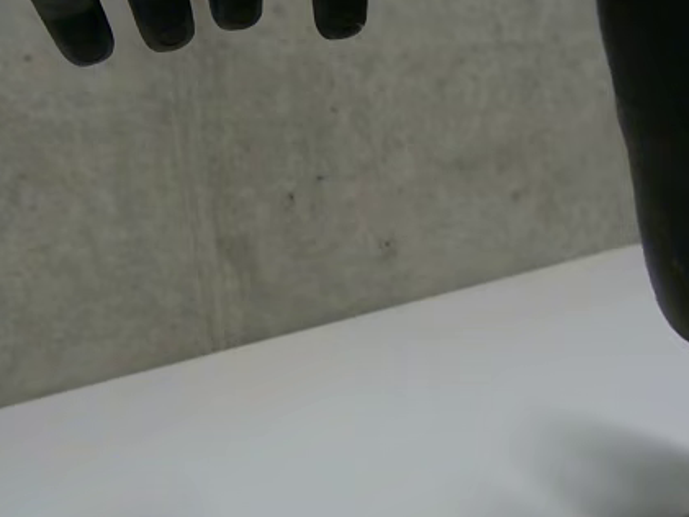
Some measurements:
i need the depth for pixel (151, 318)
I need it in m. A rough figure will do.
0.67m
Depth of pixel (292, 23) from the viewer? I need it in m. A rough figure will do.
0.68m
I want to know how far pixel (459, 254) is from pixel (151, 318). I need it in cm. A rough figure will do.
38cm
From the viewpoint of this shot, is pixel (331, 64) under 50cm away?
no
